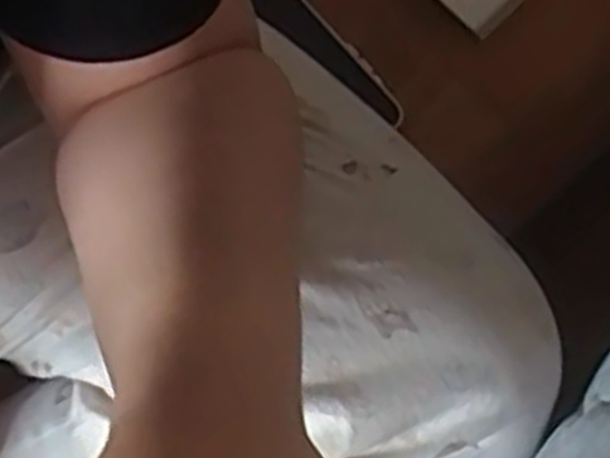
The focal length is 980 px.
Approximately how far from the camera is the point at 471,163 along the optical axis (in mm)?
606

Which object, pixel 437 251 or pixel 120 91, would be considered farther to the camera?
pixel 437 251

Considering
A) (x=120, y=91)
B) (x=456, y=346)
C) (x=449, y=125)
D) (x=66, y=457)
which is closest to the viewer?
(x=120, y=91)

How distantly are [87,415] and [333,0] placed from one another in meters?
0.32

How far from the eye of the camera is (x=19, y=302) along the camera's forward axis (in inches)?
18.63

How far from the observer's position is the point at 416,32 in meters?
0.63

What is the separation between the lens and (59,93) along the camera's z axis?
387mm

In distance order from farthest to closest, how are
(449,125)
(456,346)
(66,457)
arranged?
(449,125), (66,457), (456,346)

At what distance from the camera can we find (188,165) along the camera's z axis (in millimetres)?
315

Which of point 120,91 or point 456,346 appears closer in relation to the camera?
point 120,91

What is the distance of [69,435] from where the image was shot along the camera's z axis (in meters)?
0.48

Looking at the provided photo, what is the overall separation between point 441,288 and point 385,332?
1.27 inches

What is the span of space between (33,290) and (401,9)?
30.4cm

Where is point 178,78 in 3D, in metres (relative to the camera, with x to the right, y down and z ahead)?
(-0.046, -0.055, 0.361)

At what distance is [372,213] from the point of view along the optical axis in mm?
442

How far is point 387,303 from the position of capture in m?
0.42

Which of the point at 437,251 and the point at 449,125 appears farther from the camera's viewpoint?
the point at 449,125

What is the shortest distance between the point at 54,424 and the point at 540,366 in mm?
233

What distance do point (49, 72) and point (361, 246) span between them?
0.15 metres

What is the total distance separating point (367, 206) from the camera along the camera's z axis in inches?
17.47

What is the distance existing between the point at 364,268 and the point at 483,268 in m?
0.06

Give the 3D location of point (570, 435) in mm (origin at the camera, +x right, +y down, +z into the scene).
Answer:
(114, 88, 423)

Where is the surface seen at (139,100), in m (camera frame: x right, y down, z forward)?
(-0.061, -0.047, 0.363)
